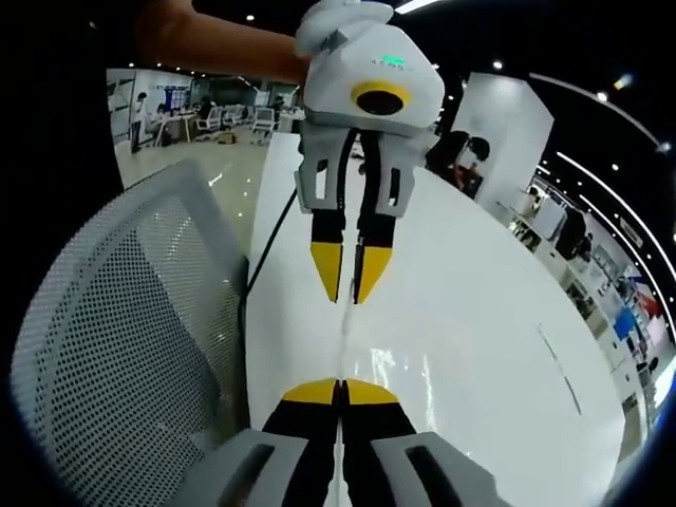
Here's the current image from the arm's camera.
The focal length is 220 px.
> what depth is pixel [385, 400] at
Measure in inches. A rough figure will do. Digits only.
3
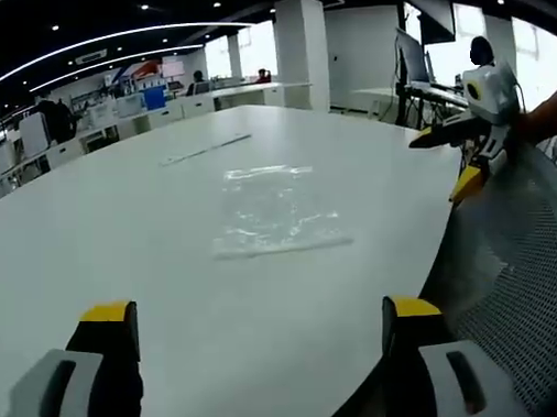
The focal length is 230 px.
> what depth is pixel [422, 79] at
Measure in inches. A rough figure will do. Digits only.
31
